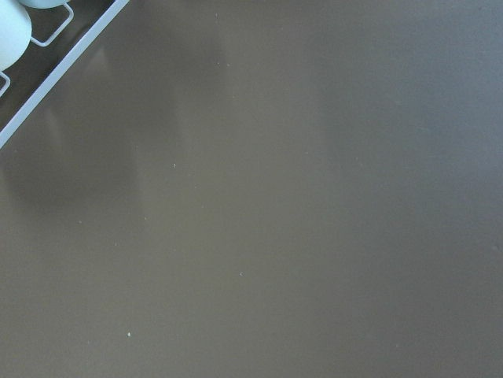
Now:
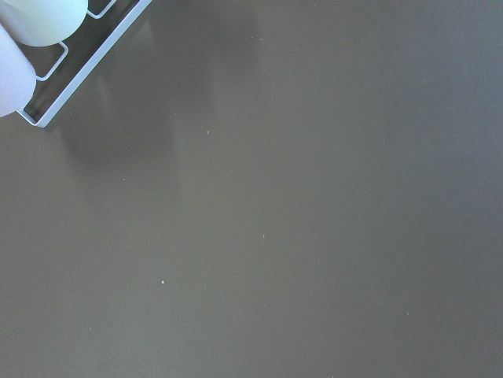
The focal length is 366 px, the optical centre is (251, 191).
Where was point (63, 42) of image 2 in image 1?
[3, 72]
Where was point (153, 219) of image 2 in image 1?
[116, 264]
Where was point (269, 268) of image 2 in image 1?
[248, 309]
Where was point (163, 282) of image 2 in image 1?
[129, 334]
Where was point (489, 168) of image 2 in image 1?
[464, 188]
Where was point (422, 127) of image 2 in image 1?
[396, 151]
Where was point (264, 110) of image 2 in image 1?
[233, 139]
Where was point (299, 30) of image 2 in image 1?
[266, 55]
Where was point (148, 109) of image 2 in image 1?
[105, 142]
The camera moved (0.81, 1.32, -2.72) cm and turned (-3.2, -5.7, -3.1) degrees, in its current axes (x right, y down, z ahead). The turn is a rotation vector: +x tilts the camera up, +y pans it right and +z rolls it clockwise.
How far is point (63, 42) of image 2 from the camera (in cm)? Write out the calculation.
In image 1: (3, 72)
Lens distortion: small
With the camera's turn undone = (3, 72) rotated by (3.2, 5.7, 3.1) degrees = (56, 45)
Parallax in x = 56 - 63 = -7 px, too small to triangulate
Depth by eye: about 37.5 cm
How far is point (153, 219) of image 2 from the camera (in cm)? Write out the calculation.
In image 1: (116, 264)
Lens distortion: small
With the camera's turn undone = (116, 264) rotated by (3.2, 5.7, 3.1) degrees = (154, 235)
Parallax in y = 235 - 219 = 16 px
Pixels from centre = 235 - 191 = 44 px
Depth = (focal length * move down - pixels from centre * move ahead) / parallax = (366 * 1.32 - 44 * (-2.72)) / 16 = (483.12 - (-119.68)) / 16 = 602.8 / 16 = 37.7 cm
